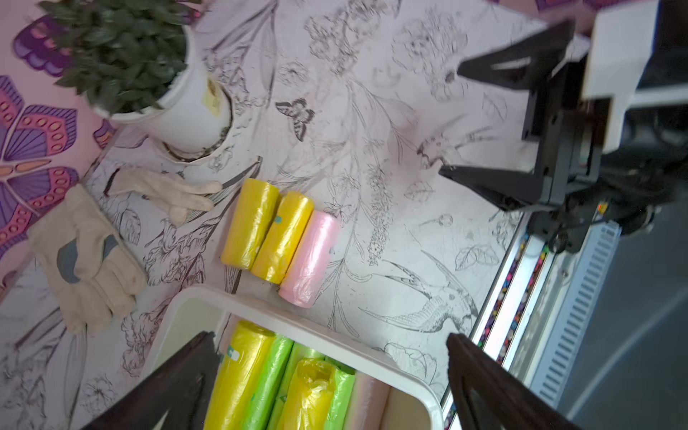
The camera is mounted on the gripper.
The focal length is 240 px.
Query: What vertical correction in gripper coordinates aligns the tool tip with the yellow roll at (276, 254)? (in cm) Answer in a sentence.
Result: It's 12.6 cm down.
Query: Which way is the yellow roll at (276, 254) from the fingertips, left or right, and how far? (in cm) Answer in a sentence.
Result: I'd say 8.3 cm to the left.
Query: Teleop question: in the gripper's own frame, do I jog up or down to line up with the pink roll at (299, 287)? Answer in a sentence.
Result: In the tool frame, the vertical direction toward the pink roll at (299, 287) is down.
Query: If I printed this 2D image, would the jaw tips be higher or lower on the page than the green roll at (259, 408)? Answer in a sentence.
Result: In the 2D image, the jaw tips appear higher than the green roll at (259, 408).
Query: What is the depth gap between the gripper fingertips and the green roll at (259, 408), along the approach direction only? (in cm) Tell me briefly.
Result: 10.8 cm along the approach axis.
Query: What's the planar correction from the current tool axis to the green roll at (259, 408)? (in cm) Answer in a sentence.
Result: It's 9.5 cm to the left and 26.6 cm down.
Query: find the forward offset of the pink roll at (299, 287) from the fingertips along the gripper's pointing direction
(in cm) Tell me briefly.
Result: 19.8 cm ahead.
